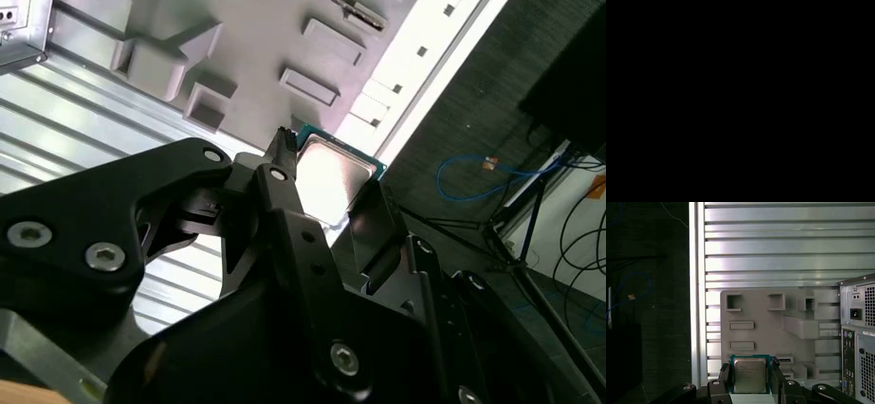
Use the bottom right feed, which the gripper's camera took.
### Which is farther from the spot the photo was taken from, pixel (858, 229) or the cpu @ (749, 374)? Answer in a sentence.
Pixel (858, 229) is farther.

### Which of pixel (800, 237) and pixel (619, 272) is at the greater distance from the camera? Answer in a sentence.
That would be pixel (619, 272).

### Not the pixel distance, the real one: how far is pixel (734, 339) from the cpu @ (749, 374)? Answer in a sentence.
I get 236 millimetres.

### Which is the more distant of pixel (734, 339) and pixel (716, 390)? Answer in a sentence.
Pixel (734, 339), it's more distant.

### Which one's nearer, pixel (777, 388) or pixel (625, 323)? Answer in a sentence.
Pretty sure it's pixel (777, 388).

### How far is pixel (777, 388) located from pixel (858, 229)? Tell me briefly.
roughly 447 millimetres

